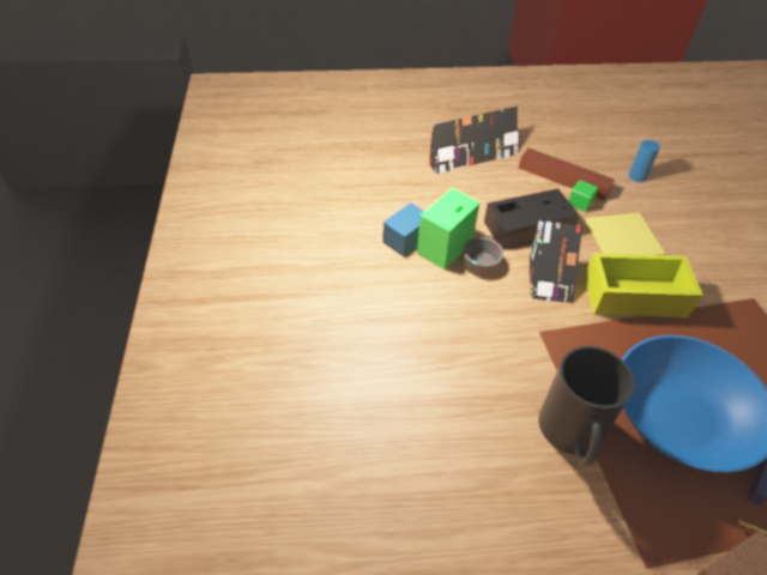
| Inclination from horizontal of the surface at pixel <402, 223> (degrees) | 0 |
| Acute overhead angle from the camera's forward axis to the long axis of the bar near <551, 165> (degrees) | 59 |
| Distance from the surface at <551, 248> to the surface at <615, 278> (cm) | 10.6 |
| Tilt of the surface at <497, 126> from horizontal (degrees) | 70 |
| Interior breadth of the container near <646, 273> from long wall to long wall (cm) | 5.6 |
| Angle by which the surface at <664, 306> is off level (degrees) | 90 |
